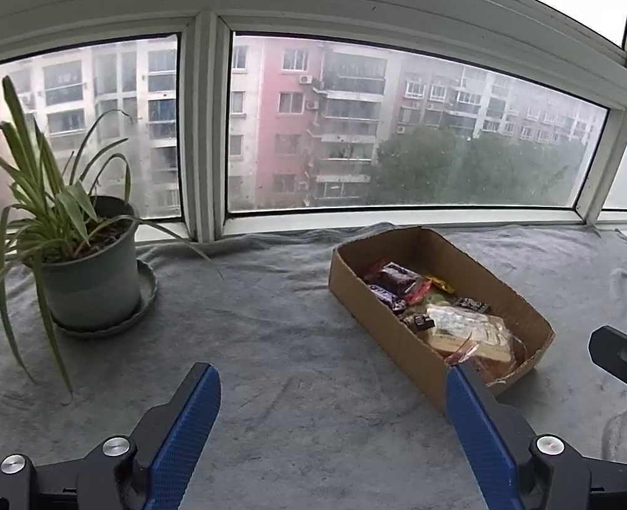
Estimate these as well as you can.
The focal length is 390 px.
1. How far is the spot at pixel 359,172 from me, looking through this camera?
Around 628 millimetres.
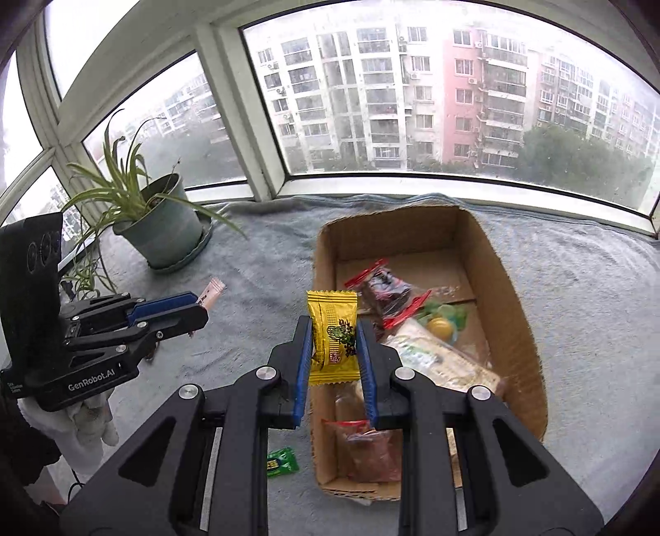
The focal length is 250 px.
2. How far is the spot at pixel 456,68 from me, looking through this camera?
Around 230 millimetres.
